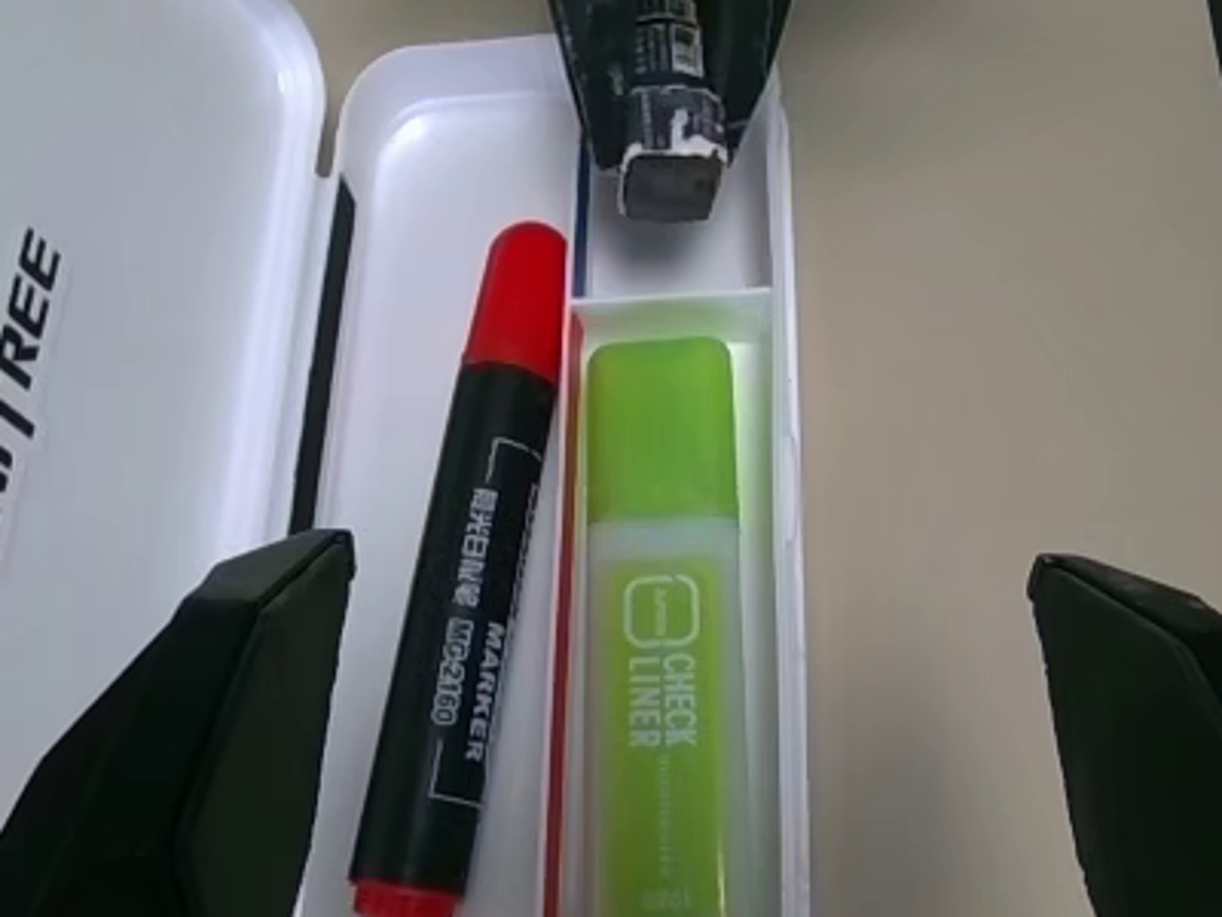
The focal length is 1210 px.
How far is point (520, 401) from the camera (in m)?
0.210
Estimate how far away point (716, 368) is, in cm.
21.2
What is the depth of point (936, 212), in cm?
22.7
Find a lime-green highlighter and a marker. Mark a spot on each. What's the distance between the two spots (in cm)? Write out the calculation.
Lime-green highlighter: at (661, 481), depth ≈ 20.1 cm
Marker: at (450, 658), depth ≈ 19.3 cm
Difference in the image plane ≈ 4.4 cm
Depth difference = 20.1 − 19.3 = 0.8 cm
Straight-line distance = √(difference in the image plane² + depth difference²) = √(4.4² + 0.8²) = 4.5 cm
